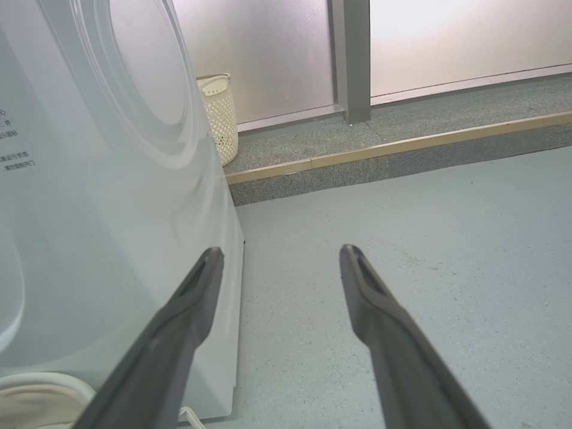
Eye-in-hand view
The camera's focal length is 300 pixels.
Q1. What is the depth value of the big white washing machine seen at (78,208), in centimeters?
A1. 22 centimeters

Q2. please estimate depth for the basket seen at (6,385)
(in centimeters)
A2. 32 centimeters

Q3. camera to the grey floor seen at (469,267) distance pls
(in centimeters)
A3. 62 centimeters

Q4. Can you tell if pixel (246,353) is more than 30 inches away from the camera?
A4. no

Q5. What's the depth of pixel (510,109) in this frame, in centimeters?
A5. 97 centimeters

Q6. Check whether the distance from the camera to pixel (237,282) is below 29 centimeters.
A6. no

